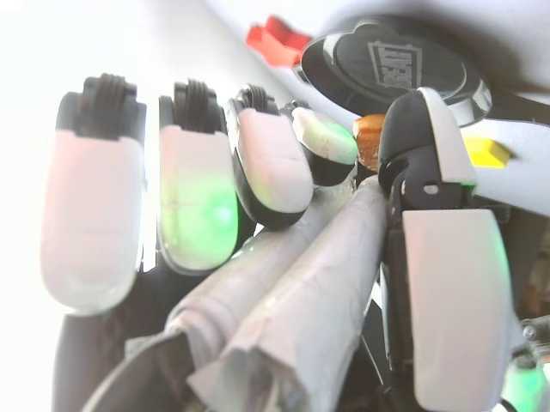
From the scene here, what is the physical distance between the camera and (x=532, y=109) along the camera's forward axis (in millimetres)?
180

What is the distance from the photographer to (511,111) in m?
0.189

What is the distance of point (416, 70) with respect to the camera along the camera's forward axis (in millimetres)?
196

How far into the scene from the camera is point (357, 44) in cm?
19.7

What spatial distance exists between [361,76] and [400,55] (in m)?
0.048

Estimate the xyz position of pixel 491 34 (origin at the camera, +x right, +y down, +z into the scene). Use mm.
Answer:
(124, -107, 147)

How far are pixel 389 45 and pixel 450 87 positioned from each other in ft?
0.188

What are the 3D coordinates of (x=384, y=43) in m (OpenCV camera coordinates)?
(0.075, -0.124, 0.185)

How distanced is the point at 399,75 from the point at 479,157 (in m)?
0.165

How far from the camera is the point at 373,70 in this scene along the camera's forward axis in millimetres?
219

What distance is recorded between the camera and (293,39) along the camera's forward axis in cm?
22.3

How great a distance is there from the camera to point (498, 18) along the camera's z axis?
5.33 inches

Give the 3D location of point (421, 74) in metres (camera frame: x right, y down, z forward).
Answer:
(0.108, -0.109, 0.197)

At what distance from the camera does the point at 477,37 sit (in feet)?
0.501

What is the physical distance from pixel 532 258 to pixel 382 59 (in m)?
1.066

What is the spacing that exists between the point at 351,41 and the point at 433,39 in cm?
6.0

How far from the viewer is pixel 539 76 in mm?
162
